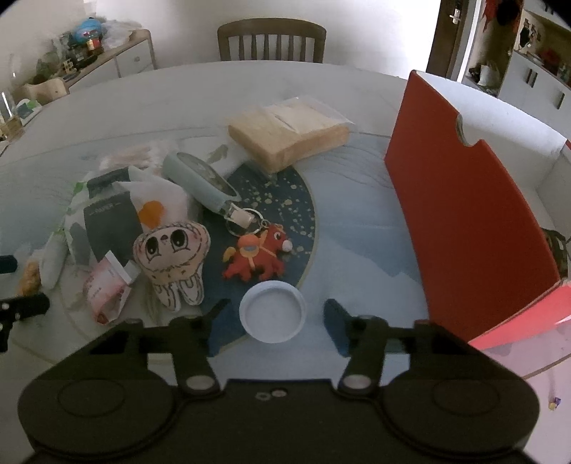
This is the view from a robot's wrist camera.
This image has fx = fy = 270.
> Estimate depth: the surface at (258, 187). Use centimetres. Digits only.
22
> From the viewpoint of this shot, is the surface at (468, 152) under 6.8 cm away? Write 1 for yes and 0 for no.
0
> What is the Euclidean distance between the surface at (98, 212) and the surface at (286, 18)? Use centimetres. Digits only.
100
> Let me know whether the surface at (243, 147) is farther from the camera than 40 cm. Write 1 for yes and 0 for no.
0
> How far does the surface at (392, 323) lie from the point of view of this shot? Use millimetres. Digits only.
158
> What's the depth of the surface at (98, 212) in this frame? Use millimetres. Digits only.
150
